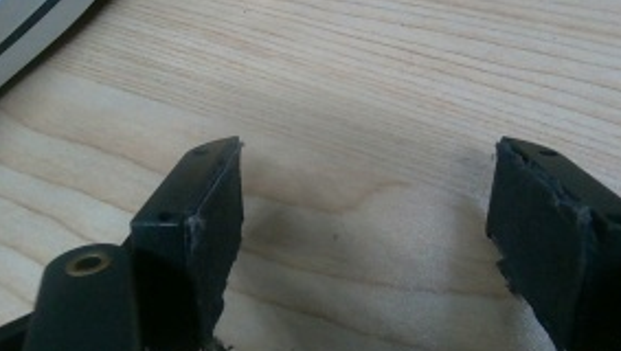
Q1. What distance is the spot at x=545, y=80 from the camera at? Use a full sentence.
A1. The distance from the camera to the spot at x=545, y=80 comes out to 0.126 metres.

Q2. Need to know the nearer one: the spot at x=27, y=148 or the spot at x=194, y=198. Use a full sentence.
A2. Between the spot at x=27, y=148 and the spot at x=194, y=198, the one that comes first in depth is the spot at x=194, y=198.

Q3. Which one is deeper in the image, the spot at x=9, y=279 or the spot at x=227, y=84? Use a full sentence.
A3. Measured from the camera, the farther of the spot at x=227, y=84 and the spot at x=9, y=279 is the spot at x=227, y=84.

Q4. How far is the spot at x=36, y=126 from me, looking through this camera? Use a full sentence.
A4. As far as I can tell, the spot at x=36, y=126 is 0.130 metres from the camera.

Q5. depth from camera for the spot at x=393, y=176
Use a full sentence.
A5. The spot at x=393, y=176 lies at roughly 0.115 metres from the camera.

